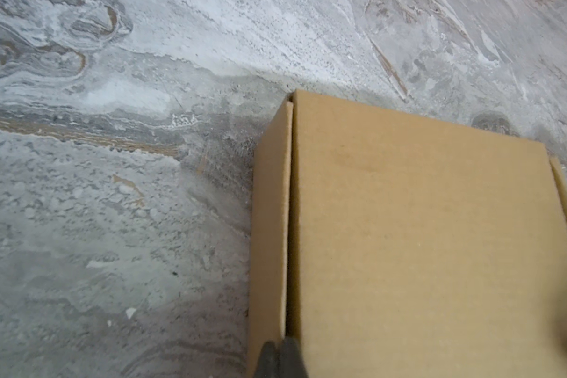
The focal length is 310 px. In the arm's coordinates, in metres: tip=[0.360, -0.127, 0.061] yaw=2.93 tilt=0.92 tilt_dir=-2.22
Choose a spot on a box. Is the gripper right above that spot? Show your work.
Box: pixel (420, 271)
Spot straight below the gripper: (226, 335)
Gap right in the image ≈ 0.056 m
Gap up in the image ≈ 0.023 m
Image right, in the arm's axes = (cos(yaw), sin(yaw)) = (cos(2.93), sin(2.93)) = (-0.978, 0.210)
Image up, in the arm's axes = (-sin(yaw), cos(yaw)) = (-0.210, -0.978)
Move = gap right × image right + gap up × image up = 0.056 × (-0.978, 0.210) + 0.023 × (-0.210, -0.978) = (-0.060, -0.011) m
New position = tip + move = (0.360, -0.127) + (-0.060, -0.011) = (0.300, -0.138) m
Length of the move = √((-0.060)² + (-0.011)²) = 0.061 m
Lined up (within 0.02 m)? 0.061 ≥ 0.02, so no
